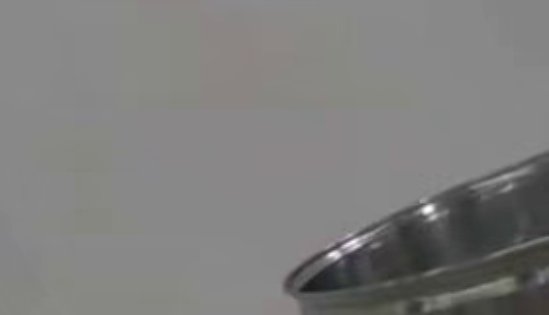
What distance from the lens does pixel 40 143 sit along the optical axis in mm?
642

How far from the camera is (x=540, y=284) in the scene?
0.265 metres

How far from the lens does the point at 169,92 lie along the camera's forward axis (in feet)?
2.250

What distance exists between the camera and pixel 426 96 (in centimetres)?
76.8

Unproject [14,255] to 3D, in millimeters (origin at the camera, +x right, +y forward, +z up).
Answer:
(-263, 622, -98)

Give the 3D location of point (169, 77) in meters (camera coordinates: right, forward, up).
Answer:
(-0.112, 0.688, 0.084)

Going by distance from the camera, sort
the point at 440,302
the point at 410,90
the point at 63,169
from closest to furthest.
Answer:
the point at 440,302 < the point at 63,169 < the point at 410,90

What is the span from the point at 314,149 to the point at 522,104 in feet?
0.853

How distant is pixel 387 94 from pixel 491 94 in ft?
0.420

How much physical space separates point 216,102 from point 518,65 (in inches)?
14.31

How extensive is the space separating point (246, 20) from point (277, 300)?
304mm

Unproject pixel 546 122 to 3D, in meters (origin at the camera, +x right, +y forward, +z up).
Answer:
(0.313, 0.803, 0.038)

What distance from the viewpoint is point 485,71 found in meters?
0.792

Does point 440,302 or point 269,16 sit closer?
point 440,302

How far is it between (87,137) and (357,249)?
0.317 metres

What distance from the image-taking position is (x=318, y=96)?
0.732 meters

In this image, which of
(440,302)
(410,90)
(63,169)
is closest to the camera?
(440,302)

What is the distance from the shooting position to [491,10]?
0.808 meters

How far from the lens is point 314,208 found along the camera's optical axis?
0.711m

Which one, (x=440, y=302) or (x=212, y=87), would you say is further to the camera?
(x=212, y=87)

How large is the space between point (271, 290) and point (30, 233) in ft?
0.848

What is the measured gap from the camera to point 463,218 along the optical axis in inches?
20.31

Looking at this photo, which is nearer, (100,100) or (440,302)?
(440,302)
